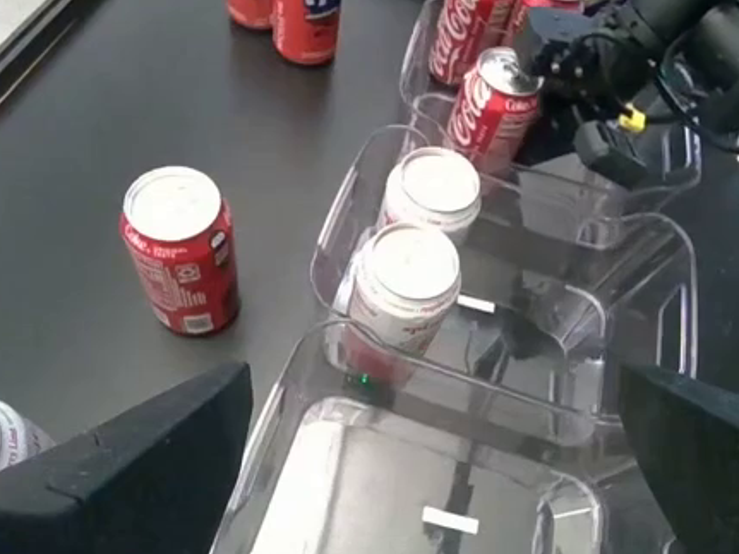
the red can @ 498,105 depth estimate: 17 inches
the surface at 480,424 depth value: 16 inches
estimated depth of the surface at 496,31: 22 inches
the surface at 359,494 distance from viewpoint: 15 inches
